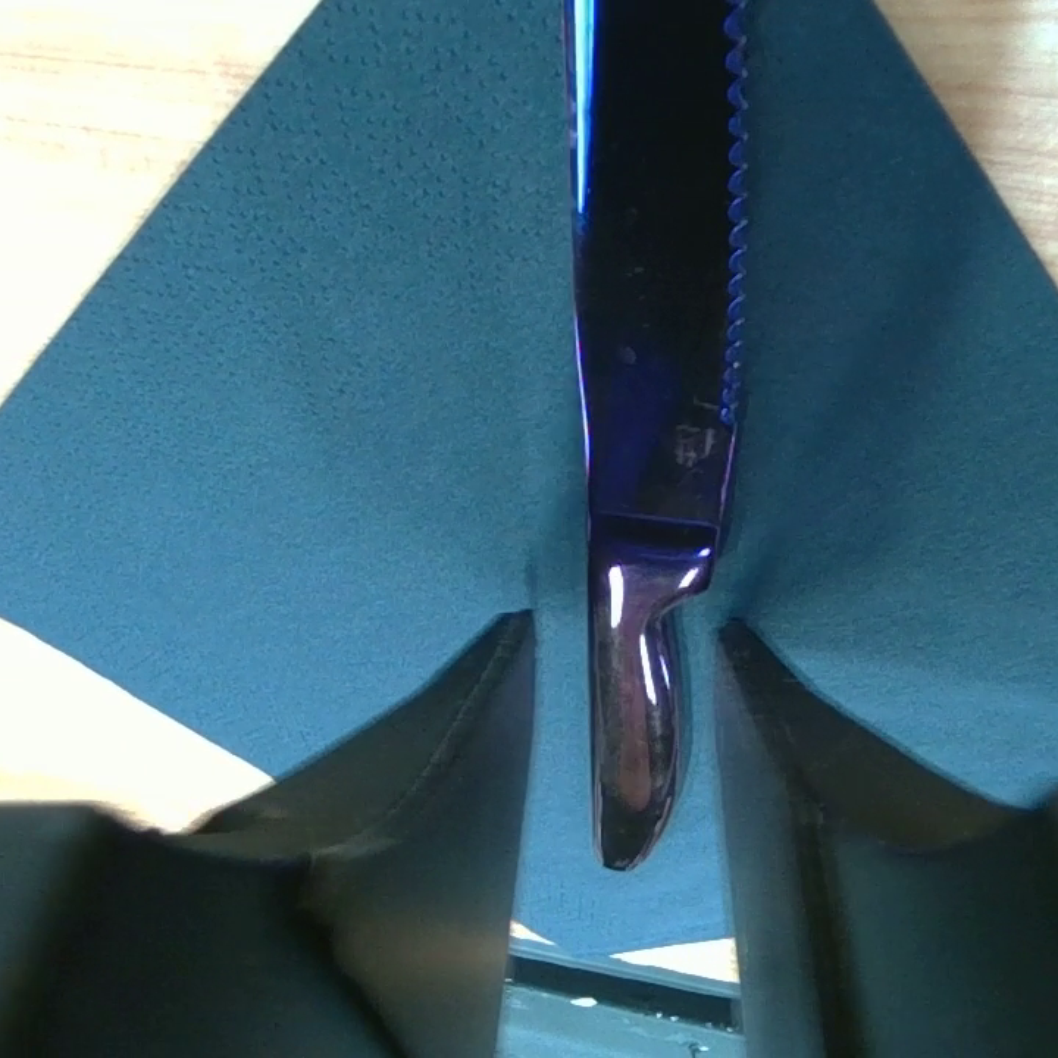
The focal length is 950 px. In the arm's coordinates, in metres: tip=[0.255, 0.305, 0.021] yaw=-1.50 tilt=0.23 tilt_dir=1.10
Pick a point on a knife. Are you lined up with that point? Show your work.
Knife: pixel (654, 331)
Where the gripper would land: (618, 634)
Gap right in the image ~ 0.005 m
Gap up in the image ~ 0.057 m
Image right, in the arm's axes = (cos(yaw), sin(yaw)) = (cos(-1.50), sin(-1.50)) = (0.071, -0.997)
Image up, in the arm's axes = (-sin(yaw), cos(yaw)) = (0.997, 0.071)
Move = gap right * image right + gap up * image up = 0.005 * (0.071, -0.997) + 0.057 * (0.997, 0.071) = (0.057, -0.001) m
New position = tip + move = (0.255, 0.305) + (0.057, -0.001) = (0.312, 0.304) m
Distance to move = sqrt(0.057**2 + (-0.001)**2) = 0.057 m
Lined up (within 0.02 m)? 0.057 >= 0.02, so no
